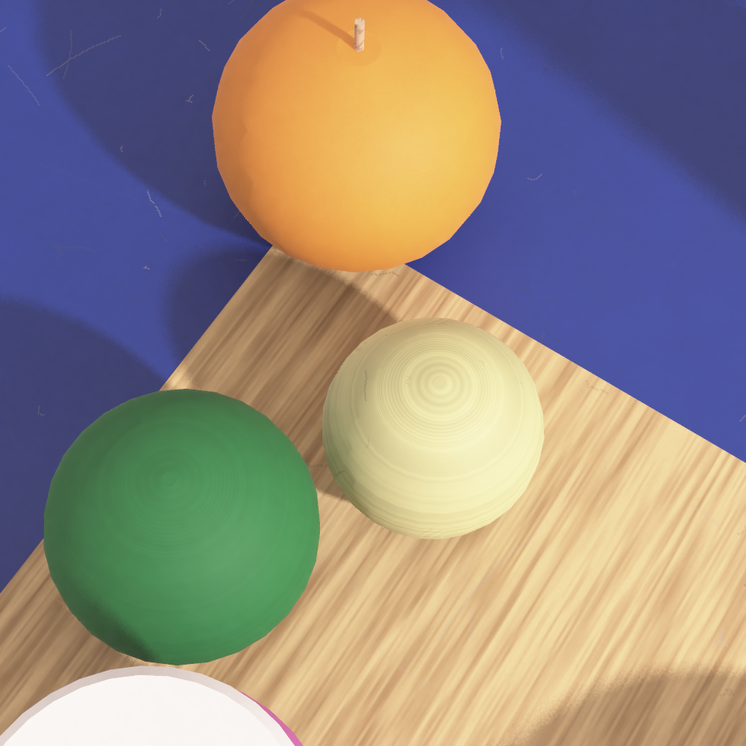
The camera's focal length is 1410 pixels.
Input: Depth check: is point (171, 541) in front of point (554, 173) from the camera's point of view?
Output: yep
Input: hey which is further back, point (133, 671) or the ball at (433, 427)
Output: the ball at (433, 427)
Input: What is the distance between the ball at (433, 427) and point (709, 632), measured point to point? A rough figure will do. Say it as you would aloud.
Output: ten centimetres
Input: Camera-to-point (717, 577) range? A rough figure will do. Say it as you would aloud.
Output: thirty-eight centimetres
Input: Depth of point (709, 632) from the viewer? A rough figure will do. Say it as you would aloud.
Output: thirty-seven centimetres
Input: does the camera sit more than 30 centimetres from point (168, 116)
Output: yep
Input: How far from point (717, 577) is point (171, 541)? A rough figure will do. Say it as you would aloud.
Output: fifteen centimetres
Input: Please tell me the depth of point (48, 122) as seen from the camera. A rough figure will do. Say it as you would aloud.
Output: forty-three centimetres
